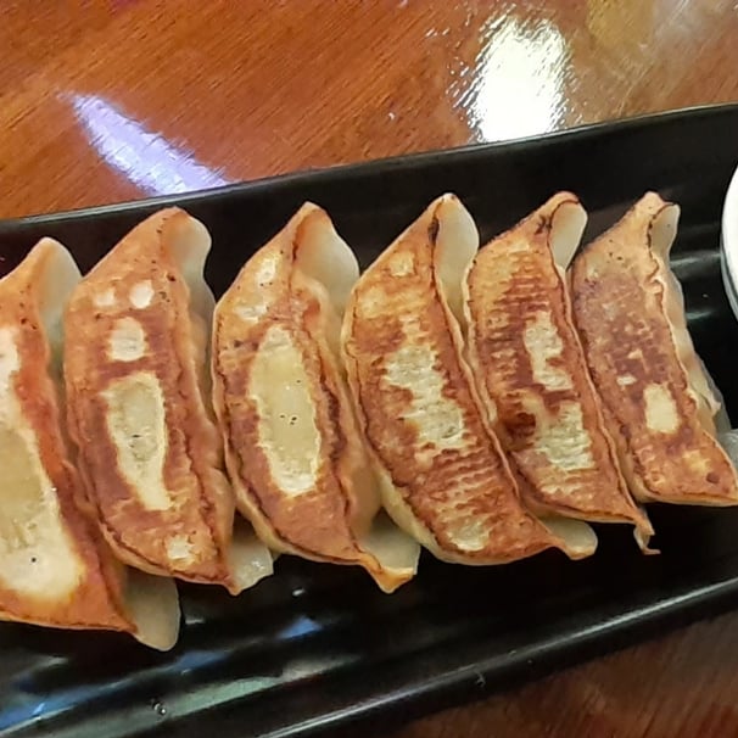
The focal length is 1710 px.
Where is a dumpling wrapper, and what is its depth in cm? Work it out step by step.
Pixel: (300, 408)
Opposite edges: (267, 244), (333, 562)
Size in the image = √((333 − 267)² + (562 − 244)²) = 325 px
True size ≈ 7.3 cm
Depth = focal length × true size / size in the image = 1710 × 7.3 / 325 = 38.4 cm
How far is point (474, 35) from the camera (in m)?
0.491
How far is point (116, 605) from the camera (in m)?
0.371
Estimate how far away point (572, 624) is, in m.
0.393
